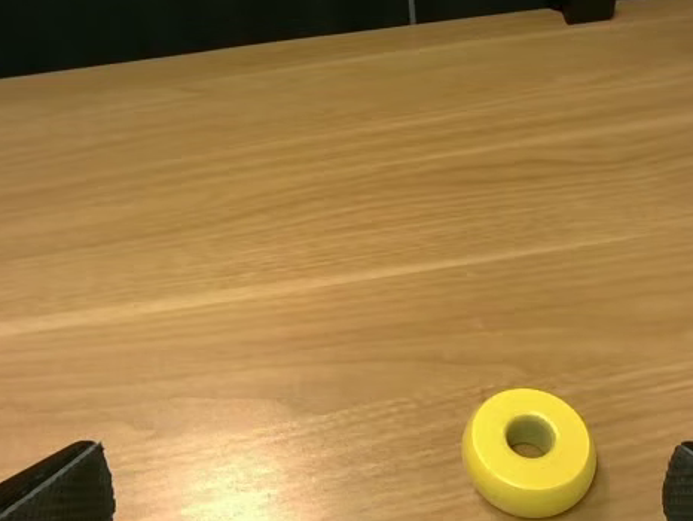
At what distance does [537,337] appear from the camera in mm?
267

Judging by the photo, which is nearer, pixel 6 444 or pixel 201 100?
pixel 6 444

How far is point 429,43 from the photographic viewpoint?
0.538 meters

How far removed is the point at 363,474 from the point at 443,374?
2.31 inches

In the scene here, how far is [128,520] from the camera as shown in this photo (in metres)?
0.223

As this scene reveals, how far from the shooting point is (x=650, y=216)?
323 mm

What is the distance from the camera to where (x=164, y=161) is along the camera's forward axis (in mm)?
426

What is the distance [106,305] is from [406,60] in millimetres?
337

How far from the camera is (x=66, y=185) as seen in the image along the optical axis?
417mm

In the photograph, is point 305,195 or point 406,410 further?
point 305,195

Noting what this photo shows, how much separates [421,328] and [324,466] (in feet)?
0.272

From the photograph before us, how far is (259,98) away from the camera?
1.597 ft

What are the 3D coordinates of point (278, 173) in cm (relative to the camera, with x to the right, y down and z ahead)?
(-4.5, -5.9, 39.8)

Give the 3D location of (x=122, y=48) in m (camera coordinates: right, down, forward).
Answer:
(-0.223, -0.212, 0.597)

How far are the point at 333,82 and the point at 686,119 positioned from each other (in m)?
0.273

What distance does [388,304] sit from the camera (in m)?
0.294

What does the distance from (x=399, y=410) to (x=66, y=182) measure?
305 millimetres

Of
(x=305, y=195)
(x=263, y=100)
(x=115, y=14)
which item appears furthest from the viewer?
(x=115, y=14)

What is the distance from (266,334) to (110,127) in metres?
0.279

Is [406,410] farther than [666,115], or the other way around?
[666,115]

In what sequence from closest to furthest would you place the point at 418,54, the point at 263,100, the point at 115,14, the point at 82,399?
the point at 82,399
the point at 263,100
the point at 418,54
the point at 115,14

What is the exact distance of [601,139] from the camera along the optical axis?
388 mm

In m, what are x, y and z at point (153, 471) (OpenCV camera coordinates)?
(-0.078, 0.086, 0.238)
